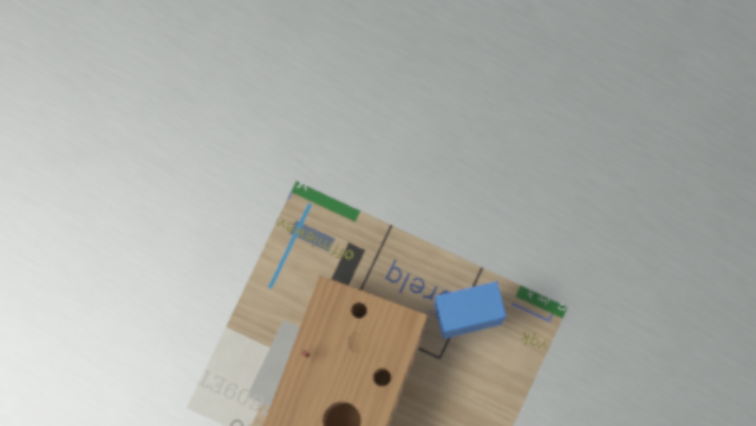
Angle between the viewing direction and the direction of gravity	10°
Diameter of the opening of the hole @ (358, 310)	1.4 centimeters
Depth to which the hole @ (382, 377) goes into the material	3.0 centimeters
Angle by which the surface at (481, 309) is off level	0°
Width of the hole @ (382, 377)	1.5 centimeters
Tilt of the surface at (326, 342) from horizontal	0°
